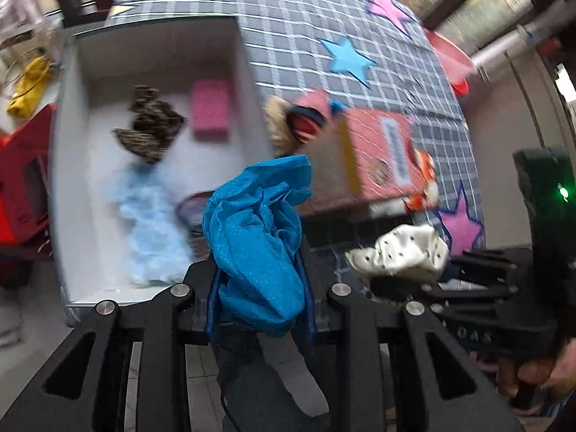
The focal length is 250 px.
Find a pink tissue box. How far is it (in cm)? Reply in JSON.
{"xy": [209, 95], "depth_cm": 30.2}
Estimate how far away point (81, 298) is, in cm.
16.5
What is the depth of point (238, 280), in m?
0.081
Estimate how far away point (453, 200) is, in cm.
41.0
